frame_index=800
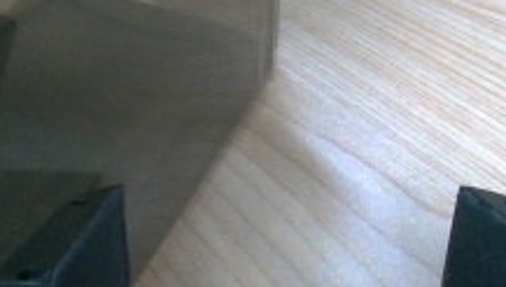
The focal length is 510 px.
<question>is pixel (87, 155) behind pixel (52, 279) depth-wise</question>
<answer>Yep</answer>
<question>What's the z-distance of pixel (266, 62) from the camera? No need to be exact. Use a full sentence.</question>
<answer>Relative to the camera, pixel (266, 62) sits at a depth of 0.18 m.</answer>
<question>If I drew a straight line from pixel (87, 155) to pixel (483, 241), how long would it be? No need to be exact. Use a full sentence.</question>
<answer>The distance separating pixel (87, 155) and pixel (483, 241) is roughly 0.12 m.</answer>
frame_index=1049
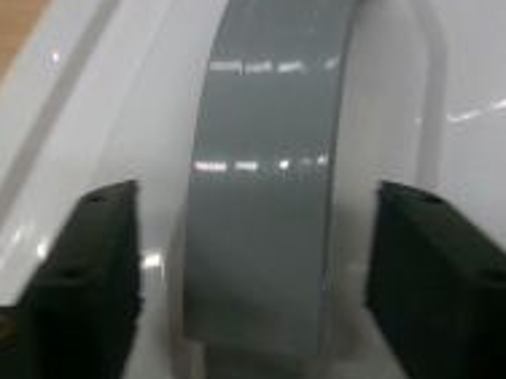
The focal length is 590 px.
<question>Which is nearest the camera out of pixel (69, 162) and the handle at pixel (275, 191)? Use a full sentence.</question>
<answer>Comparing how far pixel (69, 162) and the handle at pixel (275, 191) are from the camera, the nearer is the handle at pixel (275, 191).</answer>
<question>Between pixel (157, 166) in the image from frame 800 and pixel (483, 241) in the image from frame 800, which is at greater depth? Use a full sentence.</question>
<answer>Comparing pixel (483, 241) in the image from frame 800 and pixel (157, 166) in the image from frame 800, the more distant object is pixel (157, 166) in the image from frame 800.</answer>
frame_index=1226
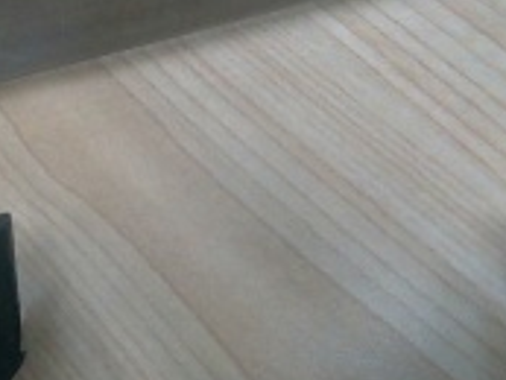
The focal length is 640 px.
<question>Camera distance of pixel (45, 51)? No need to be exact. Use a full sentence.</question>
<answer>Looking through the camera, pixel (45, 51) is about 0.12 m away.</answer>
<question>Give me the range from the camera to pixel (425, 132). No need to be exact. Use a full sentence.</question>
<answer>The depth of pixel (425, 132) is 0.12 m.</answer>
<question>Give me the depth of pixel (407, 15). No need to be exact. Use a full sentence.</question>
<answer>Seen from the camera, pixel (407, 15) lies at a depth of 0.14 m.</answer>
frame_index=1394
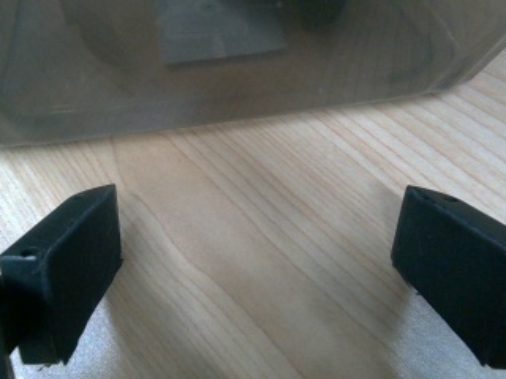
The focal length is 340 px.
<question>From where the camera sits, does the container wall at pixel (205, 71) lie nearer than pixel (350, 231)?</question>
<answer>Yep</answer>
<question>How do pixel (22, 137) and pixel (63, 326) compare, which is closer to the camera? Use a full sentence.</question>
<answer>Depth-wise, of pixel (22, 137) and pixel (63, 326), the nearer is pixel (63, 326).</answer>
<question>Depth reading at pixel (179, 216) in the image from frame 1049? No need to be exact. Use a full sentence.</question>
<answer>From where the picture was taken, pixel (179, 216) in the image from frame 1049 is about 0.14 m away.</answer>
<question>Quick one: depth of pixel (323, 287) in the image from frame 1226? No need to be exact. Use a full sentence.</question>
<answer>Measured from the camera, pixel (323, 287) in the image from frame 1226 is 0.11 m away.</answer>
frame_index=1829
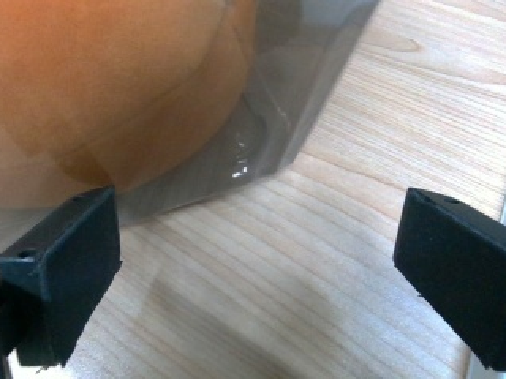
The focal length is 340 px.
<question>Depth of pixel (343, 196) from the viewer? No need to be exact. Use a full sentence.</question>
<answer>Pixel (343, 196) has a depth from the camera of 0.15 m.</answer>
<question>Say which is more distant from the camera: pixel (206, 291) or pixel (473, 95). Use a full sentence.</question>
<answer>Depth comparison of pixel (206, 291) and pixel (473, 95): the farther is pixel (473, 95).</answer>
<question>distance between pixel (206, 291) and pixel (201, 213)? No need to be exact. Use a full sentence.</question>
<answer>distance from pixel (206, 291) to pixel (201, 213) is roughly 0.03 m</answer>
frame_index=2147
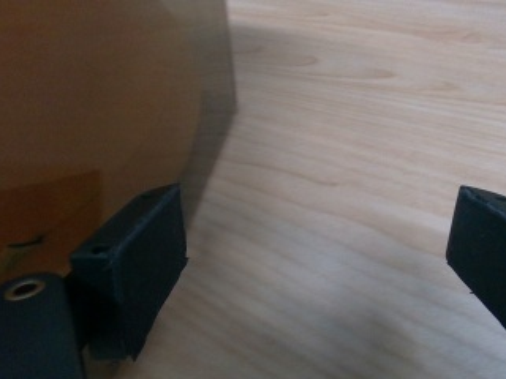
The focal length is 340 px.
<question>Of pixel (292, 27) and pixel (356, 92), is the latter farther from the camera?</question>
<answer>Nope</answer>
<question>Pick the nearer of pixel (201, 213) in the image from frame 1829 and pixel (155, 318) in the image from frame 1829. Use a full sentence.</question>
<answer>In the comparison between pixel (201, 213) in the image from frame 1829 and pixel (155, 318) in the image from frame 1829, the closer to the camera is pixel (155, 318) in the image from frame 1829.</answer>
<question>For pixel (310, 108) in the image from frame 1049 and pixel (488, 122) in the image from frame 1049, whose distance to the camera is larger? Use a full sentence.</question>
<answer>Comparing how far pixel (310, 108) in the image from frame 1049 and pixel (488, 122) in the image from frame 1049 are from the camera, the farther is pixel (488, 122) in the image from frame 1049.</answer>
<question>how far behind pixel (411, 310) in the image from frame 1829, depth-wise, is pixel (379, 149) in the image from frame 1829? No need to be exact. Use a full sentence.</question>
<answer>Compared with pixel (411, 310) in the image from frame 1829, pixel (379, 149) in the image from frame 1829 is farther from the lens by 0.03 m.</answer>
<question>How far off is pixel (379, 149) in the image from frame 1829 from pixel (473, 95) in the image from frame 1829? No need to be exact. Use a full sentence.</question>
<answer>Measured in 3D, the distance from pixel (473, 95) in the image from frame 1829 to pixel (379, 149) in the image from frame 1829 is 0.07 m.</answer>
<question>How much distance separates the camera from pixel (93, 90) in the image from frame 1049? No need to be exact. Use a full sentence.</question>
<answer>As far as I can tell, pixel (93, 90) in the image from frame 1049 is 0.16 m from the camera.</answer>
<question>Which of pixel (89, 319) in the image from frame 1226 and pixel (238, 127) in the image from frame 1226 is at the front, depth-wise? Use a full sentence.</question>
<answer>Of the two, pixel (89, 319) in the image from frame 1226 and pixel (238, 127) in the image from frame 1226, the one nearest the camera is pixel (89, 319) in the image from frame 1226.</answer>
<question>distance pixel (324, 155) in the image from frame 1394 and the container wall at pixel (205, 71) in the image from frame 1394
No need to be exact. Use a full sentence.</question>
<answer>The straight-line distance between pixel (324, 155) in the image from frame 1394 and the container wall at pixel (205, 71) in the image from frame 1394 is 0.05 m.</answer>
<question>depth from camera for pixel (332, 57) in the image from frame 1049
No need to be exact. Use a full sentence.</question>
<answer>Pixel (332, 57) in the image from frame 1049 has a depth from the camera of 0.10 m.</answer>
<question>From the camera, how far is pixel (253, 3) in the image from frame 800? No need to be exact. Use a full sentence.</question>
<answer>Relative to the camera, pixel (253, 3) in the image from frame 800 sits at a depth of 0.20 m.</answer>
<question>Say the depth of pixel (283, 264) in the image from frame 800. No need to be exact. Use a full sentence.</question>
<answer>The distance between the camera and pixel (283, 264) in the image from frame 800 comes out to 0.14 m.</answer>
